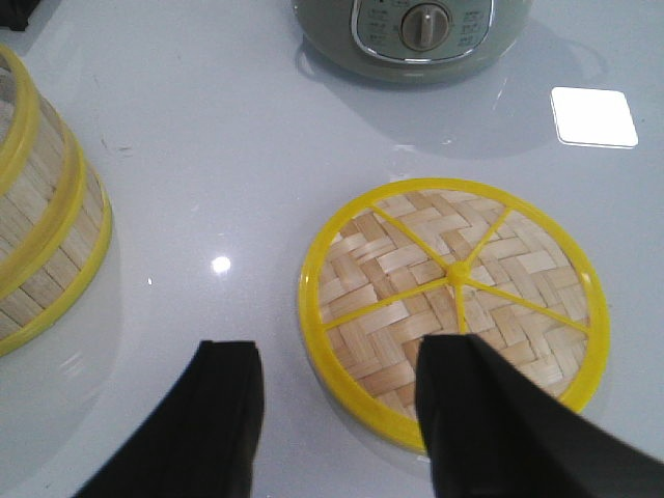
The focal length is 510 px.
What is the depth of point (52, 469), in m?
0.322
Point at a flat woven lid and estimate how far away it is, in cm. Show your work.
Pixel: (453, 301)
Edges: (305, 341), (594, 271)
Size in the image = sqrt((594 - 305)^2 + (341 - 271)^2) = 297 px
True size: about 22.1 cm
Distance = focal length * true size / size in the image = 510 * 22.1 / 297 = 37.9 cm
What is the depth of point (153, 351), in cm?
36.5
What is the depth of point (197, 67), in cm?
53.4
